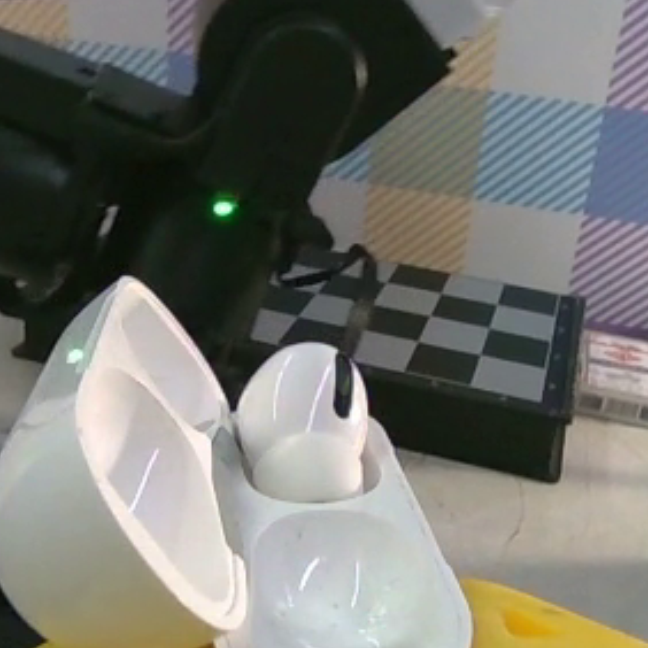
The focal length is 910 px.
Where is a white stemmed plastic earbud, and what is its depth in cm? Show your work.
Position in the image: (299, 412)
Edges: (237, 422), (366, 422)
Apparent size = 366 - 237 = 129 px
Physical size ~ 1.4 cm
Depth = focal length * physical size / apparent size = 910 * 1.4 / 129 = 9.9 cm
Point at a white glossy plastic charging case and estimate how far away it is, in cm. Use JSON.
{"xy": [136, 550], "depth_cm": 6.0}
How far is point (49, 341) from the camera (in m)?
0.578
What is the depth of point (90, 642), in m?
0.065
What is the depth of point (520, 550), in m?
0.457
